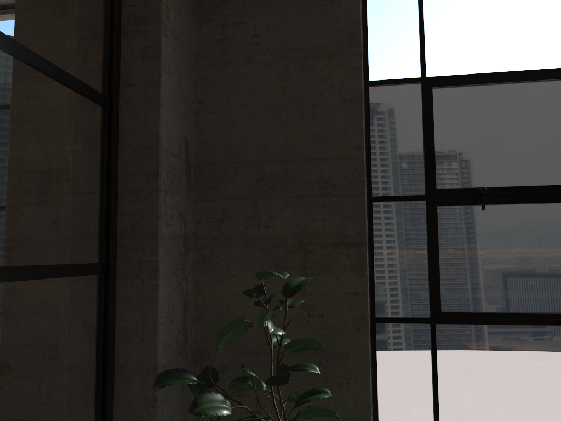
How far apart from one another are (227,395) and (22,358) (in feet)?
2.47

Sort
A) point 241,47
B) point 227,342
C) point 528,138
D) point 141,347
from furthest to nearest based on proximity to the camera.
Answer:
point 241,47 > point 528,138 > point 141,347 > point 227,342

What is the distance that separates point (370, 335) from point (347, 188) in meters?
0.75

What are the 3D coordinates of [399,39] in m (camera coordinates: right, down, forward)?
(0.64, -0.92, 2.61)

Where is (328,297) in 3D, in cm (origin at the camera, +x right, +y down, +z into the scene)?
(24, 44, 248)

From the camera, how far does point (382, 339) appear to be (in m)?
2.49

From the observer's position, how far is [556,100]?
2.45 m

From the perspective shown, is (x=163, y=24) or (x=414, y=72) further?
(x=414, y=72)

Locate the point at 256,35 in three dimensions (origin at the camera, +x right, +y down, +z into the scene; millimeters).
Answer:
(-131, -960, 2665)

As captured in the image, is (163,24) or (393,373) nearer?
(163,24)

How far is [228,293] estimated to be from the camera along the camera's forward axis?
8.43 feet

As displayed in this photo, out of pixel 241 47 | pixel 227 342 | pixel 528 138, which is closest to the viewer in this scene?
pixel 227 342

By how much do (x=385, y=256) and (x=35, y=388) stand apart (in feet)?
5.47

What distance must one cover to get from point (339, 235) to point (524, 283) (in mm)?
937

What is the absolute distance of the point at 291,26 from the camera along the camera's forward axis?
2.64 m

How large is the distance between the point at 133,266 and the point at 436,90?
1.77 meters

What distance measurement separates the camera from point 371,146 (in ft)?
8.47

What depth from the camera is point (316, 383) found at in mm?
2451

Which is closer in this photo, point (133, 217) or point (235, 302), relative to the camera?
point (133, 217)

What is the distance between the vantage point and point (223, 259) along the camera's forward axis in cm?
259

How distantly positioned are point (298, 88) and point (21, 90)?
1380 mm

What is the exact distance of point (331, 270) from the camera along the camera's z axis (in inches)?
98.0

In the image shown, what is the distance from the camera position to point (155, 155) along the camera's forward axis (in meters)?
2.23
